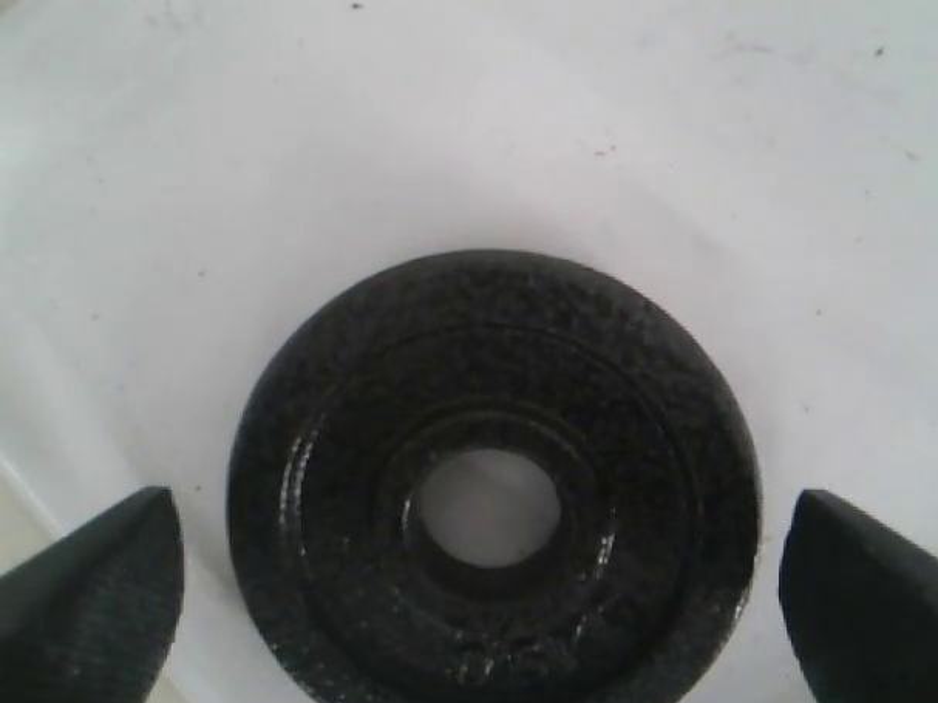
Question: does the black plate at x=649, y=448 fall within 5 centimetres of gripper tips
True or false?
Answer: True.

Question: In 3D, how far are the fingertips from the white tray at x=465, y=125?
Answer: Roughly 7.1 centimetres.

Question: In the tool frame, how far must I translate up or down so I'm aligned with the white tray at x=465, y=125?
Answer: Up 6.0 centimetres.

